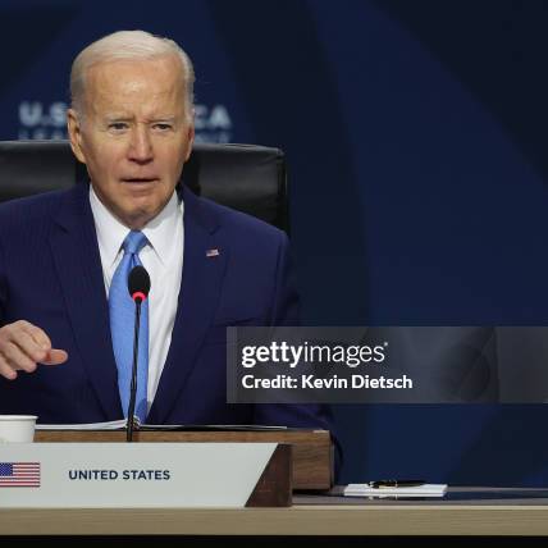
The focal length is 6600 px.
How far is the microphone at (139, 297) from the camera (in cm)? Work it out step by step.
Edge pixels: (133, 267), (132, 440)
Physical span parallel to the image plane ≈ 23.0 cm
Span in the image = √((133 - 132)² + (440 - 267)²) = 173 px
Distance = focal length × physical span / span in the image = 6600 × 23.0 / 173 = 877.5 cm
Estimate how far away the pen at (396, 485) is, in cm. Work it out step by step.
Edge pixels: (366, 484), (425, 484)
Physical span parallel to the image plane ≈ 7.8 cm
Span in the image = 425 - 366 = 59 px
Distance = focal length × physical span / span in the image = 6600 × 7.8 / 59 = 872.5 cm
